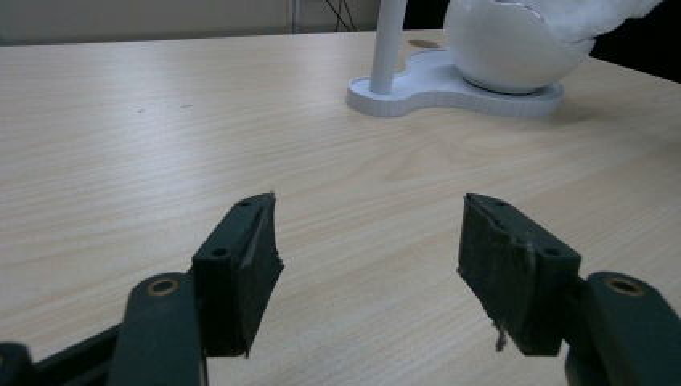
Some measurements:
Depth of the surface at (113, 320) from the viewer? Around 5.1 inches
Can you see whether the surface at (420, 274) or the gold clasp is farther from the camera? Gold clasp not found
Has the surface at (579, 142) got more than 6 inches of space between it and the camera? Yes
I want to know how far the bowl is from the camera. Around 11.5 inches
